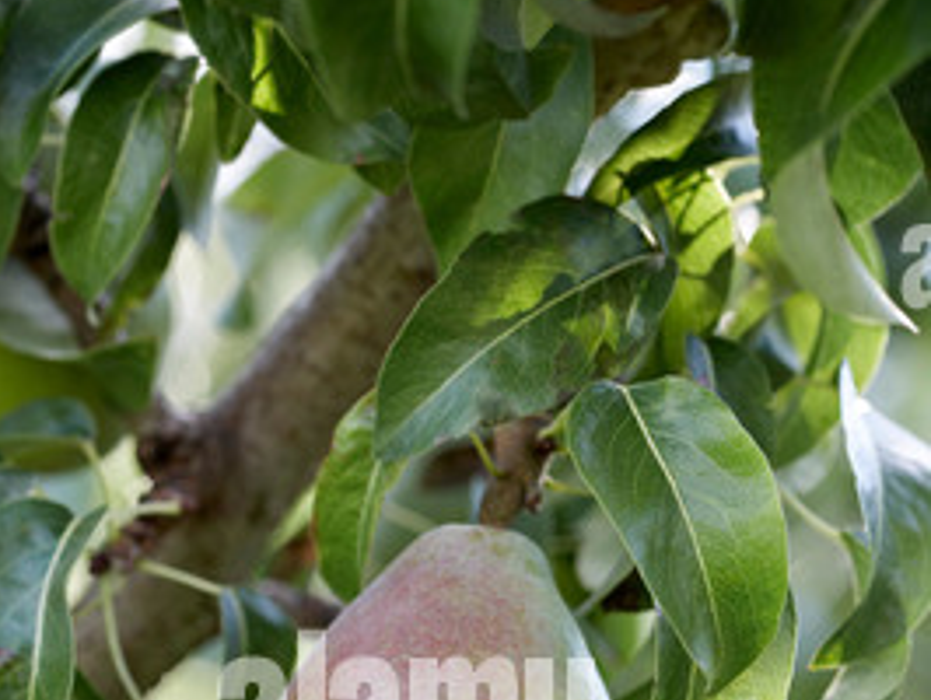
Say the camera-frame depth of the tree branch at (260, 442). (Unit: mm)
749 mm
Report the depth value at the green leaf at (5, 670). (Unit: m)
0.627 m
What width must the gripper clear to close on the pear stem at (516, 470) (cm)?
0.9 cm
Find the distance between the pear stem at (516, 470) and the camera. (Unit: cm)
63.7 cm
